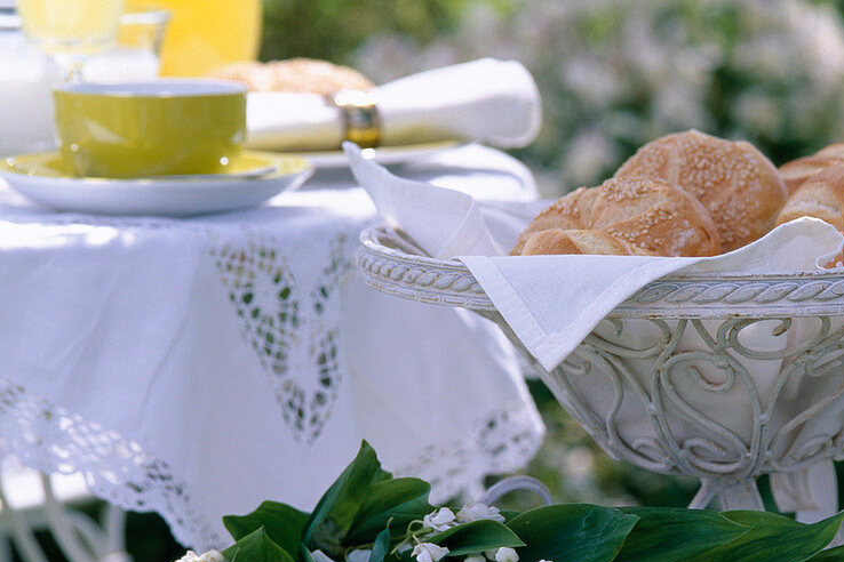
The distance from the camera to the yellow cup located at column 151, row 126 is 1034 mm.
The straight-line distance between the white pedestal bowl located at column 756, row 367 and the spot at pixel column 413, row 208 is 189 mm.
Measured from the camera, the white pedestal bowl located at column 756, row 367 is 889 mm away.
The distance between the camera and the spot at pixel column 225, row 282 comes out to 1021 mm.
